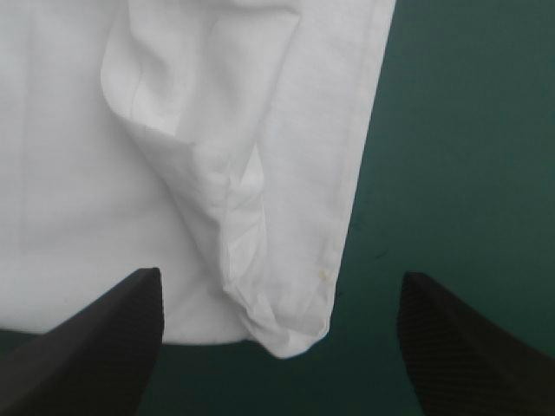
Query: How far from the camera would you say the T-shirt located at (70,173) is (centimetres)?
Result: 20.1 cm
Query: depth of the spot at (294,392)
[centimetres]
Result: 24.9 cm
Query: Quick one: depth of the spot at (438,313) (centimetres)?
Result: 9.6 cm
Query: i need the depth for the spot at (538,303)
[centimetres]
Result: 25.2 cm
